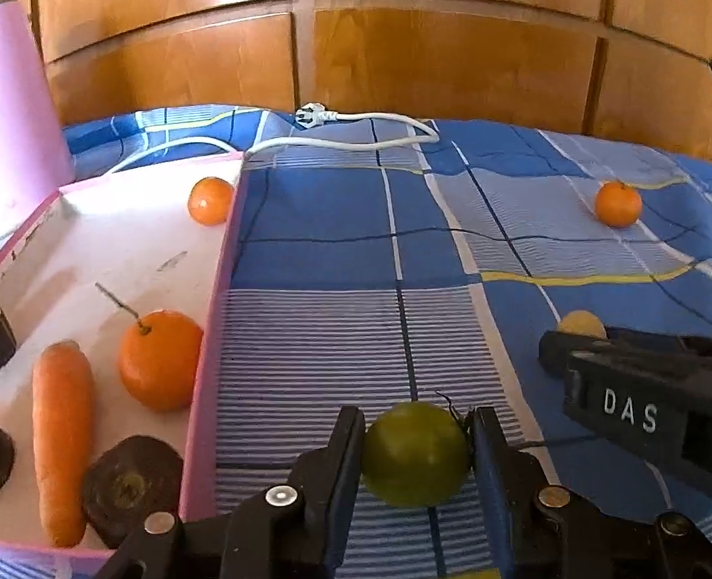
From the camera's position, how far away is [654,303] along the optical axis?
196 millimetres

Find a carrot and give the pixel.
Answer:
[61,433]

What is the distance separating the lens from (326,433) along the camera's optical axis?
14.4 centimetres

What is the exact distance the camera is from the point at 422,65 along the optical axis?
0.44 m

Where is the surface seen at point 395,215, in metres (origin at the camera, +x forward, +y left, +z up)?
(0.277, -0.026, 0.051)

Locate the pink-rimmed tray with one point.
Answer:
[213,339]

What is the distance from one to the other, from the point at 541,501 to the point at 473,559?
0.05 meters

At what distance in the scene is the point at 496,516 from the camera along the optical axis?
0.226 ft

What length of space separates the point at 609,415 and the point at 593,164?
0.40 meters

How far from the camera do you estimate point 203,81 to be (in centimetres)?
43.8

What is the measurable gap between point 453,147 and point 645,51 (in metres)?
0.36

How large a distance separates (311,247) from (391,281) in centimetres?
5.8

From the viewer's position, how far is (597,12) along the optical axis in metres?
0.37

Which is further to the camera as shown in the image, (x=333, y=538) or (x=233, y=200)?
(x=233, y=200)

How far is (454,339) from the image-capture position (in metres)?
0.18

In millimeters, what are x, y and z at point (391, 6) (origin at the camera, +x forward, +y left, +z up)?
(396, -28, 332)

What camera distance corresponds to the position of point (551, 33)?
40.3 centimetres

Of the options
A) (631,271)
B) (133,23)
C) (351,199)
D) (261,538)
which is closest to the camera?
(261,538)

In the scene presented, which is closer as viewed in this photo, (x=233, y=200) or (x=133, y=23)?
(x=233, y=200)

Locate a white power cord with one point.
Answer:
[352, 145]

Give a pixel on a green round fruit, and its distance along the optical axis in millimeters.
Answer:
[417, 453], 100 millimeters
